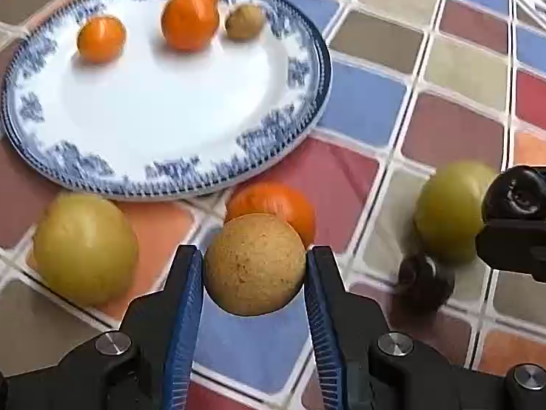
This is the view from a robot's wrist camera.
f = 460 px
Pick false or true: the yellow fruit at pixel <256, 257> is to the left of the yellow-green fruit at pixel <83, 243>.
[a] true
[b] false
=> b
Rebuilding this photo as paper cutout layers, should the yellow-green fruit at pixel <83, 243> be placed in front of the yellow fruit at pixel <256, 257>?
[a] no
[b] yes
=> a
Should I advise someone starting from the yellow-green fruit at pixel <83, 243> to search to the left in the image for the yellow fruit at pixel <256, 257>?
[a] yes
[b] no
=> b
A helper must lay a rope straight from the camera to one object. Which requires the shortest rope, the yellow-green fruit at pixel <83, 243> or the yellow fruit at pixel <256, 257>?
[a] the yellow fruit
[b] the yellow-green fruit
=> a
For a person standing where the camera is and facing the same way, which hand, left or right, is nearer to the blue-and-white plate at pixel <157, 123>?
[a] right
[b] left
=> b
